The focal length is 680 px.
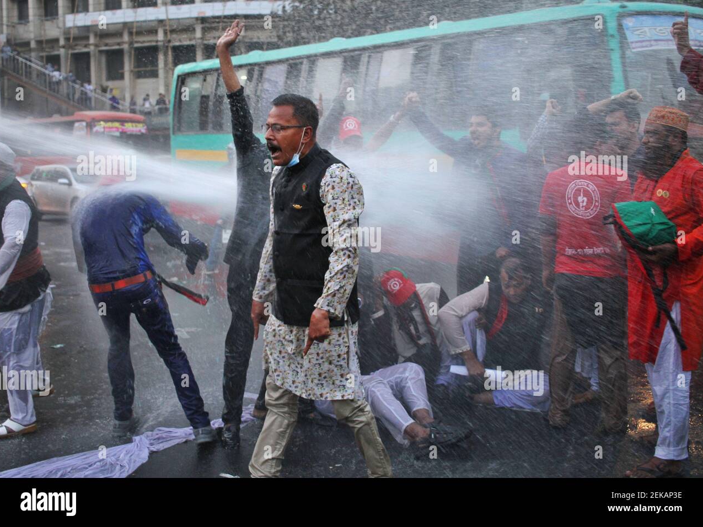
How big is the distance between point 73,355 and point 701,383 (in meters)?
4.51

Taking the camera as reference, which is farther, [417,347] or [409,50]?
[409,50]

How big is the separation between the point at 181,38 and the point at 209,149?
147 cm

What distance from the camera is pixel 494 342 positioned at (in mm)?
4184

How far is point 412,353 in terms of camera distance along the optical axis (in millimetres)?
4156

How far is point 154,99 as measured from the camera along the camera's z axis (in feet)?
36.4

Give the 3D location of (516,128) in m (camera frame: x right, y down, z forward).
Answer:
(1.46, -1.20, 6.01)

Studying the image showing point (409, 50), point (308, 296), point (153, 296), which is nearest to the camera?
point (308, 296)

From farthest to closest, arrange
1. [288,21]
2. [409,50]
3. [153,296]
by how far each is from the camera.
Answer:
[288,21], [409,50], [153,296]

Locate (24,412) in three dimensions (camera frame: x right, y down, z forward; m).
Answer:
(-1.87, 0.85, 3.88)

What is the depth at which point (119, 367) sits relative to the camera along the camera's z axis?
12.7ft

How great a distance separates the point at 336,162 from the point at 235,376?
4.81ft

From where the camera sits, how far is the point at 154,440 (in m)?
3.78

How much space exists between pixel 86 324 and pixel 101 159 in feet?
6.24

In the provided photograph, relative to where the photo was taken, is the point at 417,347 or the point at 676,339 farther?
the point at 417,347

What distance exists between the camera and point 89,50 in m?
8.80

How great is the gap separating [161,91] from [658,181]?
9.46 metres

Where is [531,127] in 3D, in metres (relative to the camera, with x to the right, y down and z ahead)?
(1.57, -1.19, 5.93)

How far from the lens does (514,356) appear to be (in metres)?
4.13

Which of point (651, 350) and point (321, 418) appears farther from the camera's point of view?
point (321, 418)

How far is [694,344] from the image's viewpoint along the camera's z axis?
332 centimetres

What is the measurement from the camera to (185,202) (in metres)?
5.89

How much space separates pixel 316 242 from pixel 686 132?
1947 millimetres
